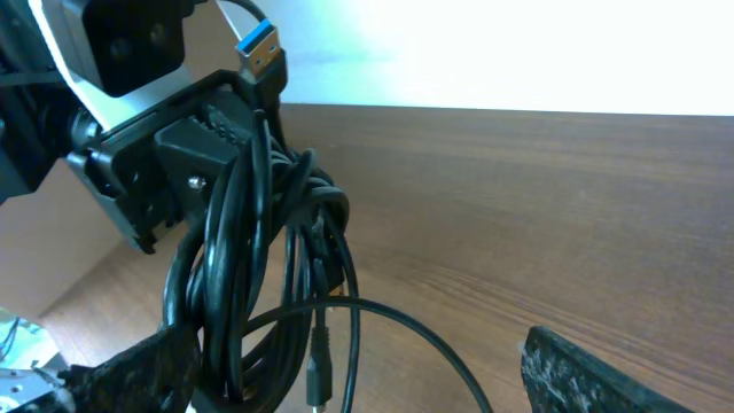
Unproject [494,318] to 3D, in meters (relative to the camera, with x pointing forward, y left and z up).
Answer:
(0.449, -0.158, -0.136)

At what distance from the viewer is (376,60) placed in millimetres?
831

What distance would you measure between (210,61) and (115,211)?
3.148ft

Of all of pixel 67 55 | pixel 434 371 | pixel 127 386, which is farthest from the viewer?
pixel 434 371

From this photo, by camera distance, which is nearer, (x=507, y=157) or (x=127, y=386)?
(x=127, y=386)

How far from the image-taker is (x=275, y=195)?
0.151 metres

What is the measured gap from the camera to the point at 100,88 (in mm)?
152

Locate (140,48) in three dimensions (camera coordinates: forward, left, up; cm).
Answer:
(15.6, 9.4, 6.6)

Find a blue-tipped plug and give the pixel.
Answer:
[263,53]

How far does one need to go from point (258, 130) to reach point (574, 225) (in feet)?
1.608

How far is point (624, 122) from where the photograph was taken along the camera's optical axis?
59.7 cm

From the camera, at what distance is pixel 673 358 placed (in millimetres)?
358

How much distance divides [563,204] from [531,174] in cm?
8.0

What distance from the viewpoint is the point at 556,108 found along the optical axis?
67.3 centimetres

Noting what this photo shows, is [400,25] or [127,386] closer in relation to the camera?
[127,386]

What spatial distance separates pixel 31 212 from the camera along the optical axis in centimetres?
77.1

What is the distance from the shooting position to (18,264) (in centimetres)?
76.8

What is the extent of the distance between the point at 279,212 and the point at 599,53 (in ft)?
2.058
